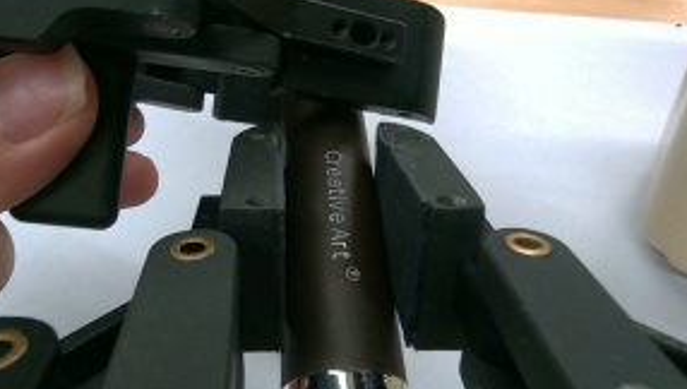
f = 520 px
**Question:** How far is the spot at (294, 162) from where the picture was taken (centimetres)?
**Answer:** It's about 9.5 cm away.

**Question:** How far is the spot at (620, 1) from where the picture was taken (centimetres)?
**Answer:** It's about 37.0 cm away.

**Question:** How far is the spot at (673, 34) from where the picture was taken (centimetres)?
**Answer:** It's about 29.5 cm away.

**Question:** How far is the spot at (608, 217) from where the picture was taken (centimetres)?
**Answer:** It's about 21.5 cm away.

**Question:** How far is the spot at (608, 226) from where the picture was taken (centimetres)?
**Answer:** It's about 21.2 cm away.

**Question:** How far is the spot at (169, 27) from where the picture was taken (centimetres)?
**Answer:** It's about 6.5 cm away.

